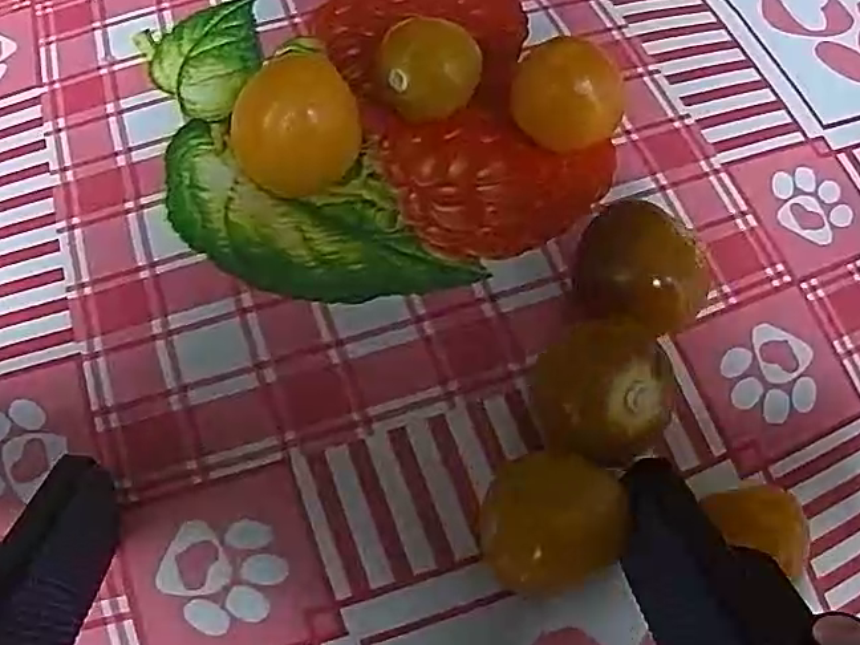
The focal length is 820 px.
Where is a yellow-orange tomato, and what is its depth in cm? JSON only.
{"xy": [566, 89], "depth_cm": 14.2}
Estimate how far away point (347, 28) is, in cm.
17.1
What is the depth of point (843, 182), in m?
0.15
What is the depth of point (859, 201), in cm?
14.9
